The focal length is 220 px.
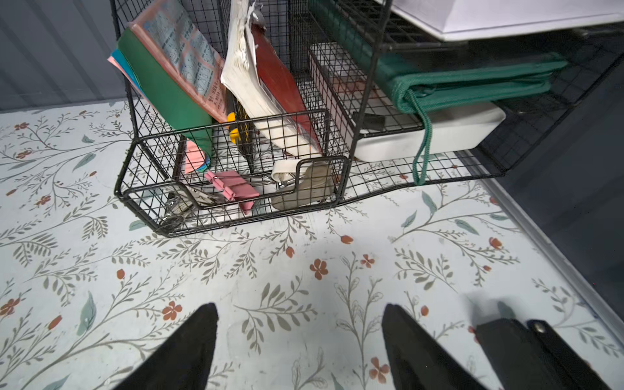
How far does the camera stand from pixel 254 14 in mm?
242

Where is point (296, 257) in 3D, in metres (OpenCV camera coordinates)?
(-0.006, 0.061, 0.215)

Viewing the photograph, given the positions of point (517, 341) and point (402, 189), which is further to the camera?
point (402, 189)

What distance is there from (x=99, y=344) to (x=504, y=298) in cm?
34.1

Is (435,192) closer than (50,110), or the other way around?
(435,192)

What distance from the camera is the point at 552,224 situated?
0.783 feet

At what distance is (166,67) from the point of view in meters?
0.240

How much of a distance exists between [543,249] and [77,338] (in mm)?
428

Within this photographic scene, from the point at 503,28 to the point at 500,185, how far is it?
188 mm

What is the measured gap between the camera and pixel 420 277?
204mm

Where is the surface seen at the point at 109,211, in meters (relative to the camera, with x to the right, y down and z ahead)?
(-0.217, 0.022, 0.246)

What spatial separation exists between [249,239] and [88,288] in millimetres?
146

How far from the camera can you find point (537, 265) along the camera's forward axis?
0.210m

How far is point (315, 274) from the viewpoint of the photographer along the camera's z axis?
0.205 m

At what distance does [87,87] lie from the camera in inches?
15.03

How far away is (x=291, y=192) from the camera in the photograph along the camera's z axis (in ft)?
0.716

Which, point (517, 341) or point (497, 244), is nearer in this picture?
point (517, 341)
